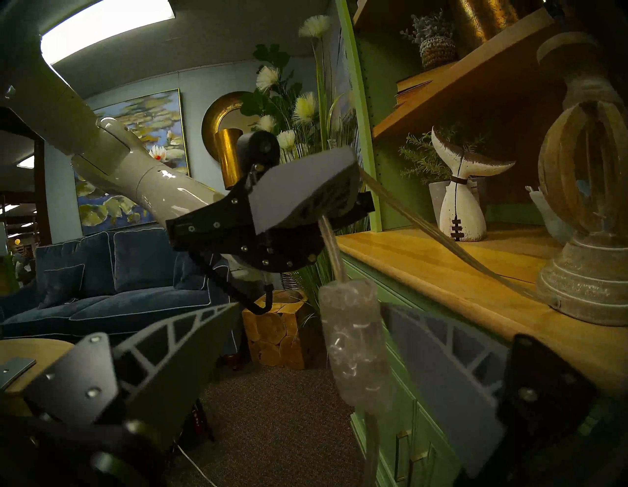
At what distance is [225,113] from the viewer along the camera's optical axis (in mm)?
2100

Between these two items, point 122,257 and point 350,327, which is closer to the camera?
point 350,327

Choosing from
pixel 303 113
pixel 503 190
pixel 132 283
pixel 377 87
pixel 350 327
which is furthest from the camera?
pixel 132 283

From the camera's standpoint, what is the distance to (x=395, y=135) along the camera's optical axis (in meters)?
0.70

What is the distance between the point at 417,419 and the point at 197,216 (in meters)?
0.47

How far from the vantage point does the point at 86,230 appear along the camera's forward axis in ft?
6.62

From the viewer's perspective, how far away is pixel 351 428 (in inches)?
34.34

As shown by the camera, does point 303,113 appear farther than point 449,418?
Yes

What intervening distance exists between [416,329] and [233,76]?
105.20 inches

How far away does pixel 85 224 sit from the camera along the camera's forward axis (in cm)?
201.1

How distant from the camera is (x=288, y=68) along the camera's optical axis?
220.8 centimetres

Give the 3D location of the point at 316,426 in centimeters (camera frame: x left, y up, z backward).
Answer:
(-2.9, -76.8, -91.1)

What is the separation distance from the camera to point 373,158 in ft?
2.40

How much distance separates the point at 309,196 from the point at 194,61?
2698mm

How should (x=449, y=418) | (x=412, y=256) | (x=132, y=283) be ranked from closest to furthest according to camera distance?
1. (x=449, y=418)
2. (x=412, y=256)
3. (x=132, y=283)

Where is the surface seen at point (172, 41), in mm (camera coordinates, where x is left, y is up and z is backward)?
(1130, 1643, -1601)

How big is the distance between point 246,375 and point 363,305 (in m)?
1.48

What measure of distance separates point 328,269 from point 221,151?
1.18m

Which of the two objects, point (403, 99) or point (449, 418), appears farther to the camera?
point (403, 99)

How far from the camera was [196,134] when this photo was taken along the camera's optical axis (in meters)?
2.08

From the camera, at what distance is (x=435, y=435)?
31.5 centimetres

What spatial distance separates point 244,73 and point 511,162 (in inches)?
97.39

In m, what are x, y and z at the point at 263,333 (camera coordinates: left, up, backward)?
(0.273, -0.534, -1.360)
